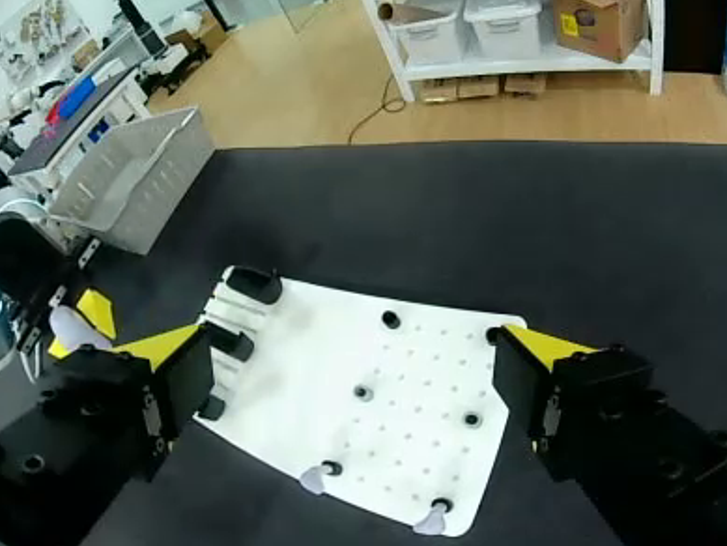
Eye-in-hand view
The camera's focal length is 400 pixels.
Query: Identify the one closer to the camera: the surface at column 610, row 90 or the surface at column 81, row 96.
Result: the surface at column 610, row 90
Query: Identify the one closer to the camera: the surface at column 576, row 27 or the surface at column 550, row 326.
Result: the surface at column 550, row 326
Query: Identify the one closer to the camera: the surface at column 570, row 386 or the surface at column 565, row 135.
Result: the surface at column 570, row 386
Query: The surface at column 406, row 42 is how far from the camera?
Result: 1.46 meters
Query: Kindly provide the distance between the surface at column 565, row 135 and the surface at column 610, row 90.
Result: 0.36 meters
